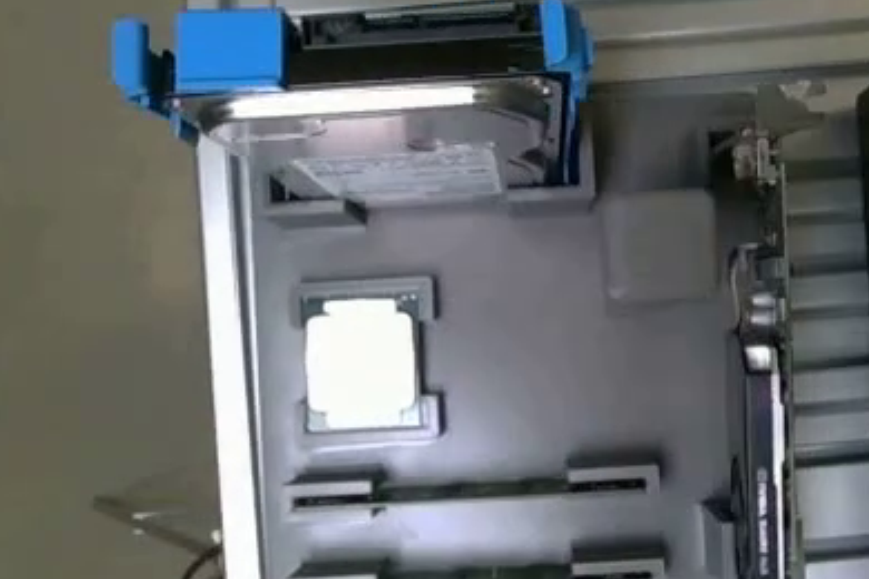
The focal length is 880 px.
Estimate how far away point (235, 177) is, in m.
0.374
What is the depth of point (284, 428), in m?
0.356
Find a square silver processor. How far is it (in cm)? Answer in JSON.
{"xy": [368, 397], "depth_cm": 34.7}
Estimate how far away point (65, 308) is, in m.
1.233
